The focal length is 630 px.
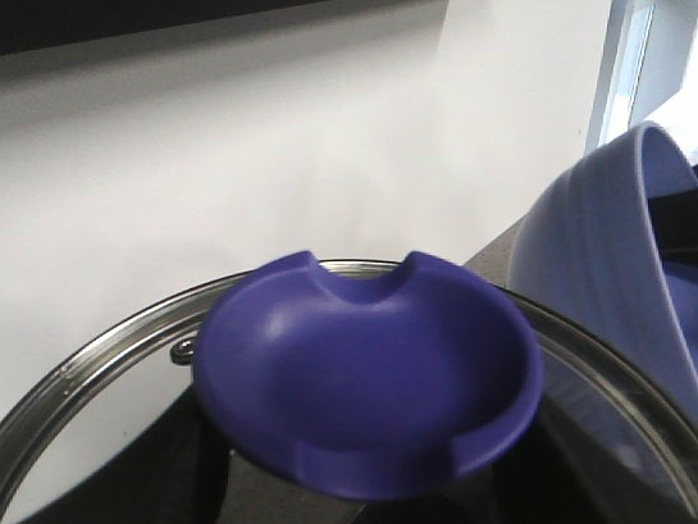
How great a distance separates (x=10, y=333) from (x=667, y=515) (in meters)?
0.29

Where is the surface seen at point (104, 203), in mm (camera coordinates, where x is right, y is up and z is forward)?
(-116, 28, 306)

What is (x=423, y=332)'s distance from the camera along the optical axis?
119mm

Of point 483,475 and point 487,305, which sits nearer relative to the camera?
point 483,475

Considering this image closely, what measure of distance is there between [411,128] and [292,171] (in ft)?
0.46

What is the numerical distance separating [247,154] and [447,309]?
27.2 cm

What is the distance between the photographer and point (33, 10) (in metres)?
0.19

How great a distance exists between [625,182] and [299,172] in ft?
0.77

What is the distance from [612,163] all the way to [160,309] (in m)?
0.17

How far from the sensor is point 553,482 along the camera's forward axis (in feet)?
0.29

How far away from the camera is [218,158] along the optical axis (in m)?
0.35

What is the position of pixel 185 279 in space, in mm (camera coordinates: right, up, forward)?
(-93, -10, 363)

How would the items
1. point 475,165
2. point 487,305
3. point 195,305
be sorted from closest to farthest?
point 487,305
point 195,305
point 475,165

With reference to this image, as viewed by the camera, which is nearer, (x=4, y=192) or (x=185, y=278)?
(x=4, y=192)

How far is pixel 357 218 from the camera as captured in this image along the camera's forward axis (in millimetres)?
484

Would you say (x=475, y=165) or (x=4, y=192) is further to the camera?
(x=475, y=165)

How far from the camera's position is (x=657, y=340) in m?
0.20

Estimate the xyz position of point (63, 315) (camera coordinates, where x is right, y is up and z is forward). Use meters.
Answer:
(-0.136, -0.025, 0.308)

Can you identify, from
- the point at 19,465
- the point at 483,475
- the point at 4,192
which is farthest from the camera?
the point at 4,192

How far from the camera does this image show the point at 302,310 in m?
0.12

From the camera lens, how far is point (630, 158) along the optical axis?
225 millimetres

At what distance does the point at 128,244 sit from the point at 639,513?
11.51 inches

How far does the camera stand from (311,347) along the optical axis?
0.12 meters
